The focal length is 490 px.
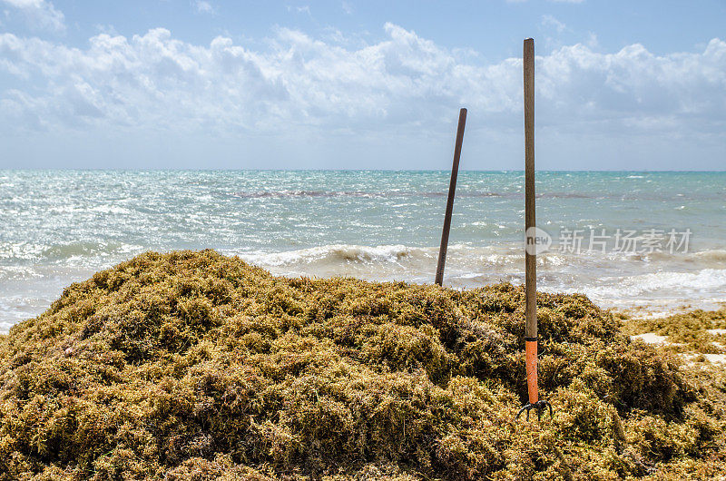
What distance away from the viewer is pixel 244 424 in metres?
3.52

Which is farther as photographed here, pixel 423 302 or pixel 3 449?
pixel 423 302

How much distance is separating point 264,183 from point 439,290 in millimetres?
56691

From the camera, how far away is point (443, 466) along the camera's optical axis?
3461 millimetres

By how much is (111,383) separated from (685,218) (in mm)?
28001

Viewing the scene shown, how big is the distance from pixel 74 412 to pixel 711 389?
571cm

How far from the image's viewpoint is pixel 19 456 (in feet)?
10.8

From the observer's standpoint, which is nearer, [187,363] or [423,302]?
[187,363]

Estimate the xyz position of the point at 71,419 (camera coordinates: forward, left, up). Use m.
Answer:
(3.45, 2.06, -1.27)

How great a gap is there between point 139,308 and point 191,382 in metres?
1.29

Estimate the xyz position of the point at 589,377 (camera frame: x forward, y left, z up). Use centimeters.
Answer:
(431, -200, -122)

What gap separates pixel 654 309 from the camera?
912cm

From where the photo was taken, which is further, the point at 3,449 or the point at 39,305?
the point at 39,305

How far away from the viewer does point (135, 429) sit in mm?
3406

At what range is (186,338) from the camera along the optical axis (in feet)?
14.6

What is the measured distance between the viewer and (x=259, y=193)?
41.7m

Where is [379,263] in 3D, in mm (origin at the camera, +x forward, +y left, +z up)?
(14570, -502, -691)

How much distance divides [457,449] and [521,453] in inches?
17.9

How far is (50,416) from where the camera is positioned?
11.5ft

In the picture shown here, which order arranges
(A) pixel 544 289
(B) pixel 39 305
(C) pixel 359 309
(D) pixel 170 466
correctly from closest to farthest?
(D) pixel 170 466 < (C) pixel 359 309 < (B) pixel 39 305 < (A) pixel 544 289

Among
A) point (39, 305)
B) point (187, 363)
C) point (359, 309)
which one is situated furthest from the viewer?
point (39, 305)

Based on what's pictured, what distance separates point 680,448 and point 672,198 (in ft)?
133

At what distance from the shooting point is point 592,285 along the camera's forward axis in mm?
11672
